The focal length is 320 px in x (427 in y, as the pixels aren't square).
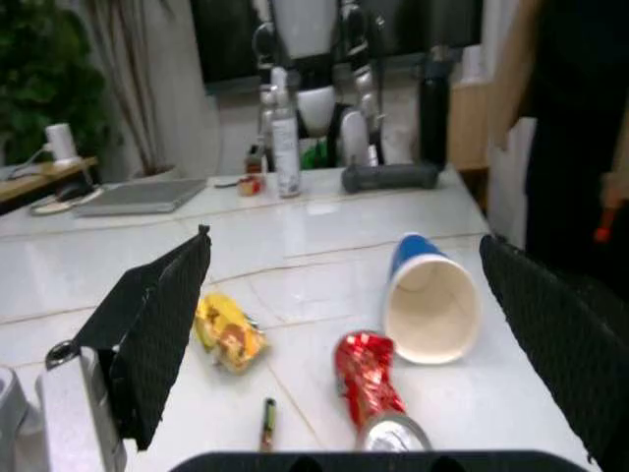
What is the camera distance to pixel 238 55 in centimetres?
236.3

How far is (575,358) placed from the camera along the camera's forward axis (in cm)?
8.0

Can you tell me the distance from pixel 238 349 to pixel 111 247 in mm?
426

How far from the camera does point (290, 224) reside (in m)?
0.590

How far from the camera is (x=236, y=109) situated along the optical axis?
2.625 meters

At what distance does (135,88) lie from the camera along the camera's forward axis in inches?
102.46

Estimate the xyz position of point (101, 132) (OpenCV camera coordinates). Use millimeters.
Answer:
(-1817, -695, 2782)

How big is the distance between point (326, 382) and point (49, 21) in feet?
9.747

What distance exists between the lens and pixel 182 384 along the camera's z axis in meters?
0.308

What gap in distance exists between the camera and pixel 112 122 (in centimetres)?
289.2

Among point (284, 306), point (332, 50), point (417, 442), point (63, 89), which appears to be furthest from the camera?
point (63, 89)

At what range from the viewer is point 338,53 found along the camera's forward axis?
1022 millimetres

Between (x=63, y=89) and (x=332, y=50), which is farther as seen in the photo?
(x=63, y=89)

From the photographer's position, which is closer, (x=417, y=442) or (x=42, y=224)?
(x=417, y=442)

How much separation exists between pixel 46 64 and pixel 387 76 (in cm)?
242.4

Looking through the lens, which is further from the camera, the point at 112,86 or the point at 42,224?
the point at 112,86

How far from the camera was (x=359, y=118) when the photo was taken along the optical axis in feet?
3.361

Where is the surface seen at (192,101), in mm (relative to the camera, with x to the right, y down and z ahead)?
(-990, -860, 2686)

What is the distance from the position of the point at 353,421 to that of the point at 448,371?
0.315ft

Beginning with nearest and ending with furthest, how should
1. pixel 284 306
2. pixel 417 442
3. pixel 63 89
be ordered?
1. pixel 417 442
2. pixel 284 306
3. pixel 63 89

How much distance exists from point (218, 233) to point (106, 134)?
2.906 metres

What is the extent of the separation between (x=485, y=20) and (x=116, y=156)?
121.30 inches

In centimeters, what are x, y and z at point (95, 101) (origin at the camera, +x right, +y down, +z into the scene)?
(-178.9, -85.6, 266.3)
